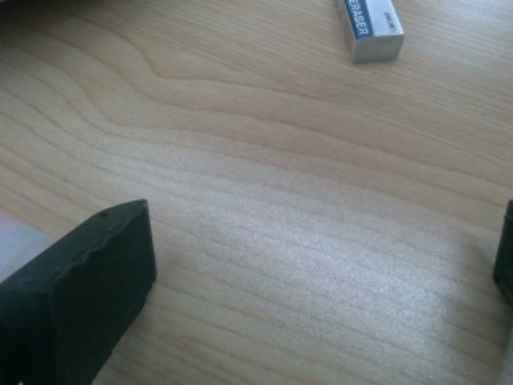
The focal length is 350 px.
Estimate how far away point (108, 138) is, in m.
0.117
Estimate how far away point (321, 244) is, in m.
0.101
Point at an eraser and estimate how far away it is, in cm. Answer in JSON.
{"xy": [369, 20], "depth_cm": 12.7}
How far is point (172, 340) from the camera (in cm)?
9.0
